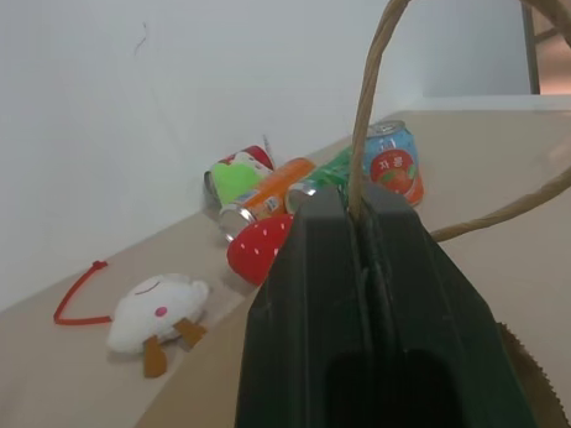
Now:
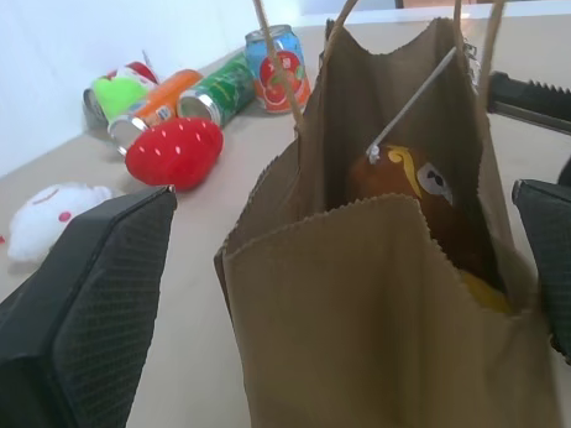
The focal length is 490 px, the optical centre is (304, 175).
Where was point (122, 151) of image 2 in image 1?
[229, 239]
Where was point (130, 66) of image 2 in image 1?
[248, 150]
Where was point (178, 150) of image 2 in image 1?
[276, 251]
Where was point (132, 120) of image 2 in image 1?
[240, 210]
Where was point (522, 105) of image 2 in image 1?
moved
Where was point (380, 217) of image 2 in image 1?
moved
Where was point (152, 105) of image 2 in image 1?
[261, 196]
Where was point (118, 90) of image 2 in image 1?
[233, 176]
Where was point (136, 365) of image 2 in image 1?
on the gripper
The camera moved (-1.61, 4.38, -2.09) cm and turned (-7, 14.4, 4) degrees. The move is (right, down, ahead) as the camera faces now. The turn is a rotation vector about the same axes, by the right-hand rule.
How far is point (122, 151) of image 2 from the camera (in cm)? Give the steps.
Same point in image 1: (229, 239)
Lens distortion: small
Corrected for the turn = (229, 239) rotated by (7, -14.4, -4) degrees = (99, 191)
Shift in y = 191 - 151 = 40 px
Pixels from centre = 191 - 175 = 16 px
Depth = (focal length * move down - pixels from centre * move ahead) / shift = (490 * 4.38 - 16 * (-2.09)) / 40 = (2146.2 - (-33.44)) / 40 = 2179.64 / 40 = 54.5 cm
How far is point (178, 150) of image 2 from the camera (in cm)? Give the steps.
Same point in image 1: (276, 251)
Lens distortion: small
Corrected for the turn = (276, 251) rotated by (7, -14.4, -4) degrees = (153, 199)
Shift in y = 199 - 150 = 49 px
Pixels from centre = 199 - 175 = 24 px
Depth = (focal length * move down - pixels from centre * move ahead) / shift = (490 * 4.38 - 24 * (-2.09)) / 49 = (2146.2 - (-50.16)) / 49 = 2196.36 / 49 = 44.8 cm
